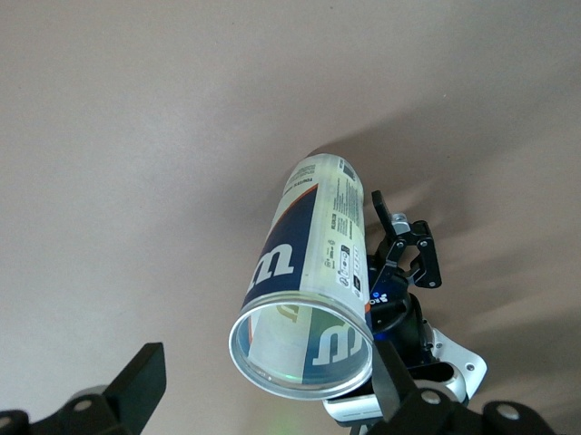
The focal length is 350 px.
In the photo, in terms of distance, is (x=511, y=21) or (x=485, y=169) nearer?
(x=511, y=21)

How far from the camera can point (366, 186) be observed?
35.2cm

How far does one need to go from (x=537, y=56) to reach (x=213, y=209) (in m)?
0.329

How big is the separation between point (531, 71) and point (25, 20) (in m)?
0.447

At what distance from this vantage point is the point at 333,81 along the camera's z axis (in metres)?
0.307

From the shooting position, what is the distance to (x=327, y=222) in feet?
0.749

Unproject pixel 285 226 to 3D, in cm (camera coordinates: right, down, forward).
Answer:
(-0.5, 0.5, 23.6)

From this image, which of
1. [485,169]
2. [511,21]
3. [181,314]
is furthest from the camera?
[181,314]

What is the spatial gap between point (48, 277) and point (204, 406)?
1.098ft

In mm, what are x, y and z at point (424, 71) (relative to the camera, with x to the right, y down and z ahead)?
(110, -124, 291)

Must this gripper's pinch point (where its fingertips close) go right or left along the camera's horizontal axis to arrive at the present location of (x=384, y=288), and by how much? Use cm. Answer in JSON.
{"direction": "right", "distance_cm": 8.4}

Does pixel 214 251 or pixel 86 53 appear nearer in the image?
pixel 86 53

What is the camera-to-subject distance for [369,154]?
33.5 centimetres

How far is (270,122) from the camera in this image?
1.100ft

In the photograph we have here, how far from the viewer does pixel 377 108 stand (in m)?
0.313

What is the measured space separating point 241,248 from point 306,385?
230 millimetres

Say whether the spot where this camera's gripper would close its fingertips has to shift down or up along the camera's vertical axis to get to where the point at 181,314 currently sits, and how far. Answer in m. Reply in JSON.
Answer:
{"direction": "down", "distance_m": 0.077}

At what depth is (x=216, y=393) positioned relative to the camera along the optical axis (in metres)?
0.589

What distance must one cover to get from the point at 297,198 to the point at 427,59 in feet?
0.522

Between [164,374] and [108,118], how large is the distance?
1.006ft

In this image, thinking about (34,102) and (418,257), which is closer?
(418,257)

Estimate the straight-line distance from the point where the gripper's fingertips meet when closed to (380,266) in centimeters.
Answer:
13.8

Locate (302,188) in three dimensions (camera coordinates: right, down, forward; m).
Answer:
(0.008, -0.024, 0.278)

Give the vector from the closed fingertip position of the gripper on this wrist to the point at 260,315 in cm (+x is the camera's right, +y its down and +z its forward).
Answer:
(-1.0, 0.3, 6.2)

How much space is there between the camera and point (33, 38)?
333 millimetres

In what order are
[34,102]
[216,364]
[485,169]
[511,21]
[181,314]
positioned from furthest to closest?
1. [216,364]
2. [181,314]
3. [34,102]
4. [485,169]
5. [511,21]

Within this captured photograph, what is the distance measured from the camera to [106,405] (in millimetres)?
103
